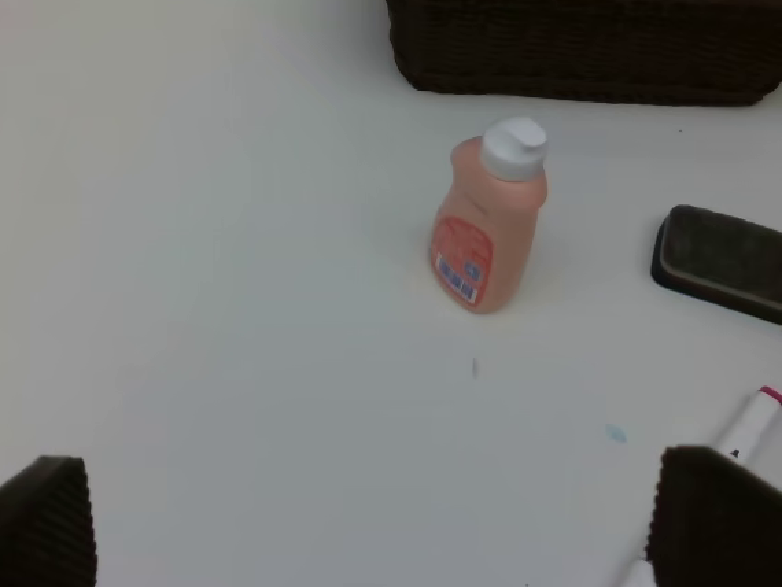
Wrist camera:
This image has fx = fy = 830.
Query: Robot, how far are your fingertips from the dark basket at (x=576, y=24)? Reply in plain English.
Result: The fingertips are 38.9 cm from the dark basket.
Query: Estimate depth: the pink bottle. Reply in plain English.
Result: About 36.8 cm from the camera.
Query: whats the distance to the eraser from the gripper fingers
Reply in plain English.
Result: That's about 36.7 cm.
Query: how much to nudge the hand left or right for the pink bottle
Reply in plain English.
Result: 6.0 cm to the right, more or less.
